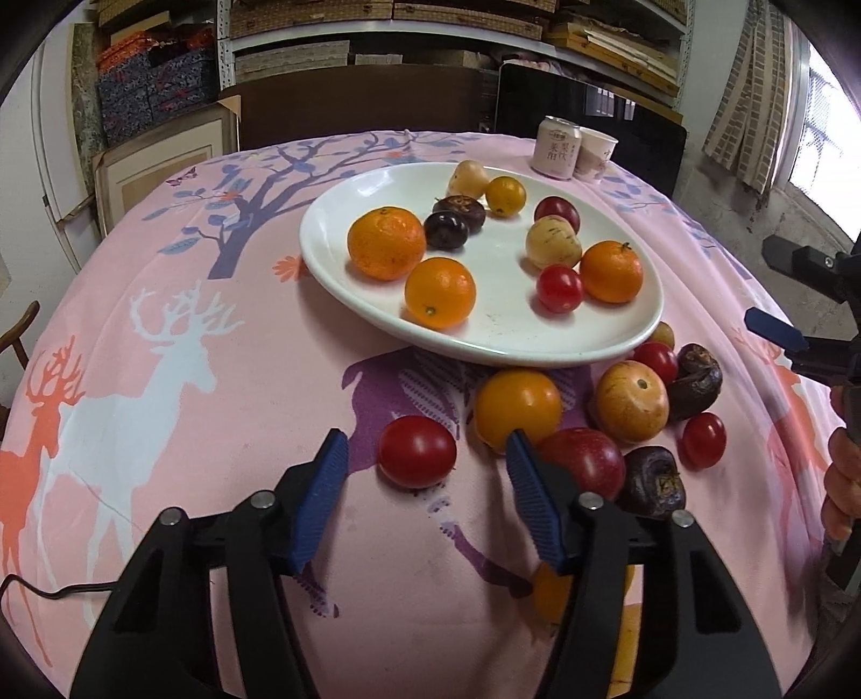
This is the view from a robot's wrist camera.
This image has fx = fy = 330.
In a left-to-right mirrored copy of this picture, which half holds the pink printed worktop near (216, 377): left or right? right
In a horizontally flipped copy of this photo, which side of the glossy round red tomato near (417, 450) would the pink printed worktop near (216, 377) be on: right or left? right
